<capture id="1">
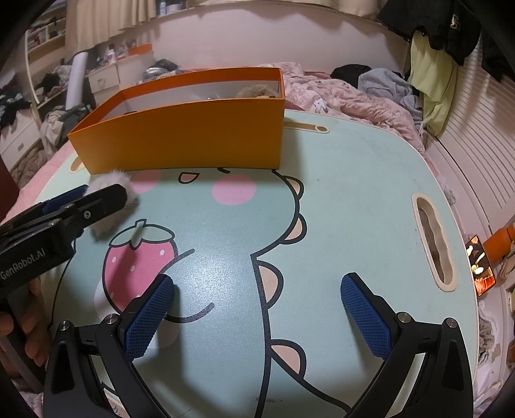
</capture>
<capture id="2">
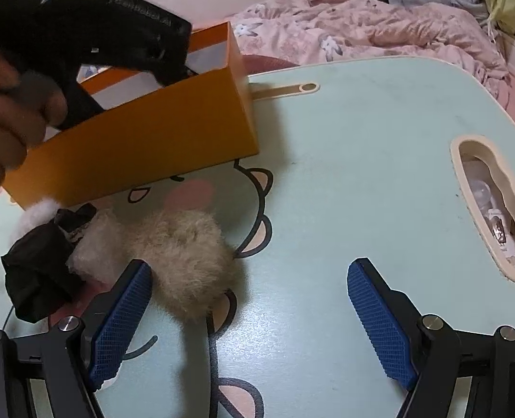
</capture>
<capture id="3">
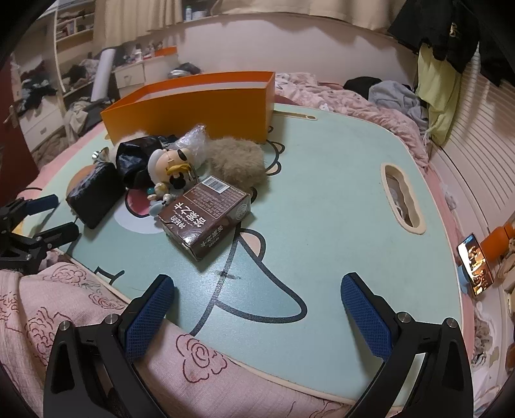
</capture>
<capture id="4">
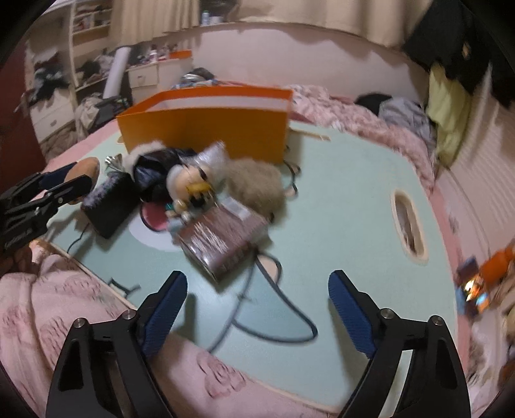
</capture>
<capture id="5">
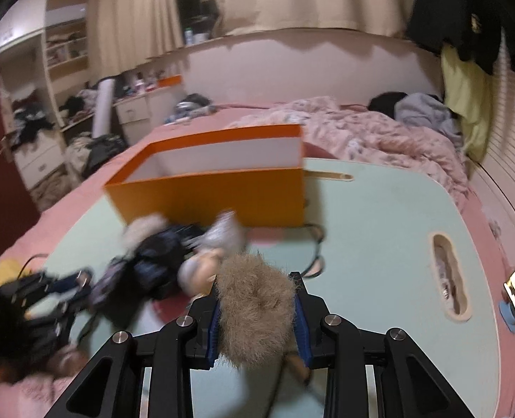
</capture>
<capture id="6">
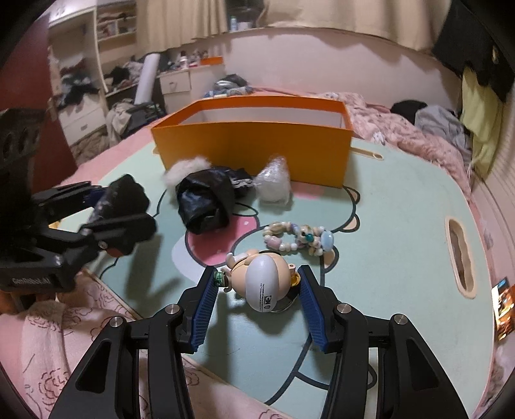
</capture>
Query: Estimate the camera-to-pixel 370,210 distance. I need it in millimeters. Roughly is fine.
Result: about 173 millimeters
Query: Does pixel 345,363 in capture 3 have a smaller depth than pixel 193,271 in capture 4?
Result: yes
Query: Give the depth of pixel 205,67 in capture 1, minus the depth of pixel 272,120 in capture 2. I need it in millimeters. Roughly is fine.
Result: 903 millimeters
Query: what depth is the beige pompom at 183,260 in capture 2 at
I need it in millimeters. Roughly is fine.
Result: about 119 millimeters
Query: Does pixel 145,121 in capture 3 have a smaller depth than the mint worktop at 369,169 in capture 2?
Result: no
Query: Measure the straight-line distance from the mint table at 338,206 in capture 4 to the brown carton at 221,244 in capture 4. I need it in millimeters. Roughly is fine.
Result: about 120 millimeters
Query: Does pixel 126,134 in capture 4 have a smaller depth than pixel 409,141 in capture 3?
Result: yes
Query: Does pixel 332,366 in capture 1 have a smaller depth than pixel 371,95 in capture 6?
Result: yes
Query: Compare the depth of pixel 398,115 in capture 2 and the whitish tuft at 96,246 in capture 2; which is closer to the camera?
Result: the whitish tuft at 96,246 in capture 2
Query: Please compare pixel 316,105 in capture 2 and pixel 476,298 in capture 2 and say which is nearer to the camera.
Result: pixel 476,298 in capture 2
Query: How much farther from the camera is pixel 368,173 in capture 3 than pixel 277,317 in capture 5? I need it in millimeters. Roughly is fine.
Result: 99 millimeters
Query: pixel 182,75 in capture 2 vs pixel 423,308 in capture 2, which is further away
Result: pixel 182,75 in capture 2
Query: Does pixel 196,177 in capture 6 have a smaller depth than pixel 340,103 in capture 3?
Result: yes
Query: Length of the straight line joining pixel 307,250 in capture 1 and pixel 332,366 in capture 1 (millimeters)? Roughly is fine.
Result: about 77 millimeters
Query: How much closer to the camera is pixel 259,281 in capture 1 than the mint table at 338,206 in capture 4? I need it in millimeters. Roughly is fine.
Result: 68 millimeters
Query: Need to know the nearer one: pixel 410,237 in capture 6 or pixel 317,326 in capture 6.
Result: pixel 317,326 in capture 6
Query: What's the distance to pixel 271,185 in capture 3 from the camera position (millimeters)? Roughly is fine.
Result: about 170 millimeters
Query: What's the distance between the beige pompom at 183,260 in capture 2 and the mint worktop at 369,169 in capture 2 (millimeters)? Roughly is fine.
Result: about 115 millimeters
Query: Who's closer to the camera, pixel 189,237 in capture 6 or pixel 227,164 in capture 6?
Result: pixel 189,237 in capture 6
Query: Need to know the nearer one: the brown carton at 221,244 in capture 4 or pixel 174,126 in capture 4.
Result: the brown carton at 221,244 in capture 4
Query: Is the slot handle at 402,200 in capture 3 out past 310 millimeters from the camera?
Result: no
